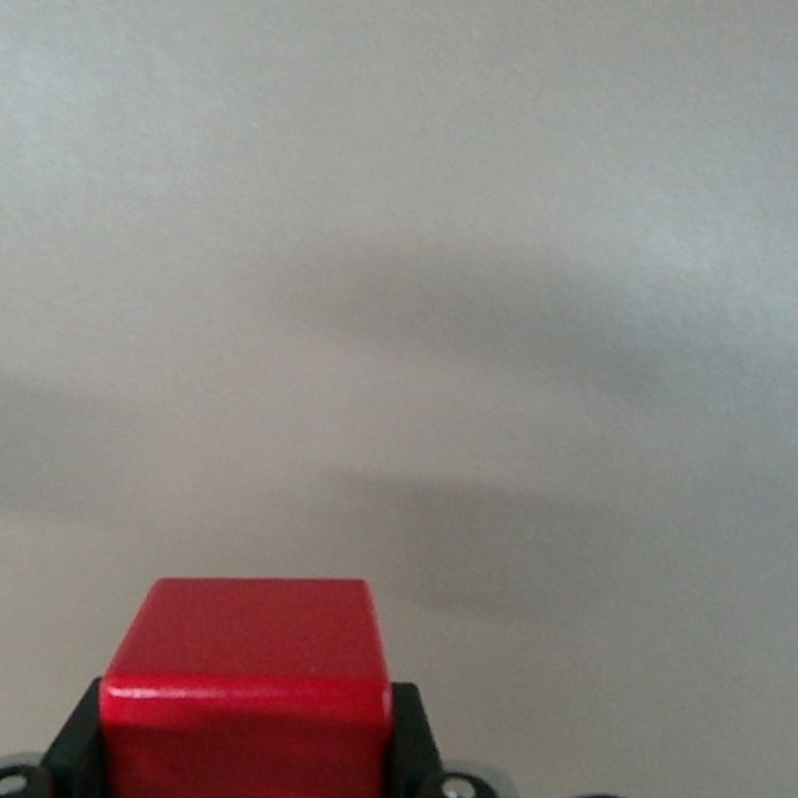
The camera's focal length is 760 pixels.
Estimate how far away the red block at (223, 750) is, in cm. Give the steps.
Physical size ≈ 4.7 cm
Edge pixels: (106, 750), (385, 750)
Apparent size = 385 − 106 = 279 px
Depth = focal length × physical size / apparent size = 760 × 4.7 / 279 = 12.8 cm
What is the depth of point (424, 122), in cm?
27.0
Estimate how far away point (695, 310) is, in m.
0.292
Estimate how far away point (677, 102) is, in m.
0.268
